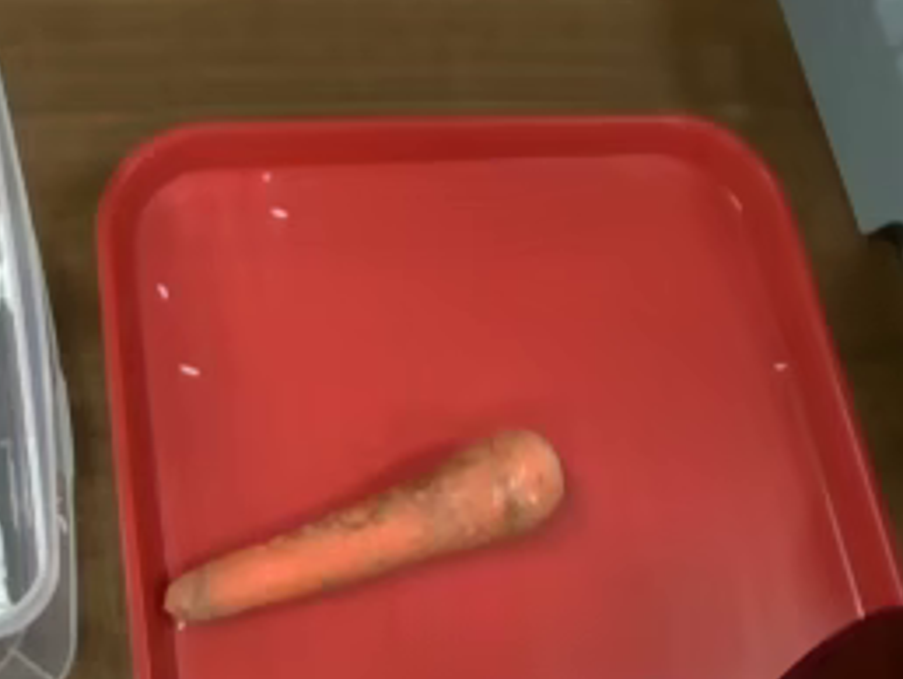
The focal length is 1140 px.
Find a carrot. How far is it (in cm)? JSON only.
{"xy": [484, 498], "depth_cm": 39.7}
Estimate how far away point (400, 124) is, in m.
0.471
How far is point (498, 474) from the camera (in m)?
0.400
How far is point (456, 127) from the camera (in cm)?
47.7
